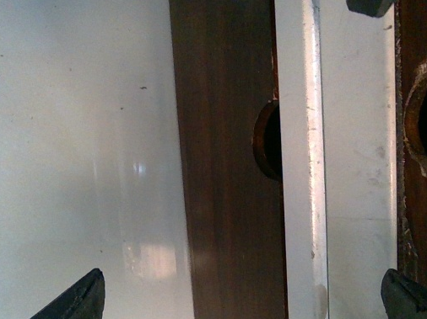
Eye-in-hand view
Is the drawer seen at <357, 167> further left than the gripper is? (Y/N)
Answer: N
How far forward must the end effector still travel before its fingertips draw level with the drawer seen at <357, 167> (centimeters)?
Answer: 3.3
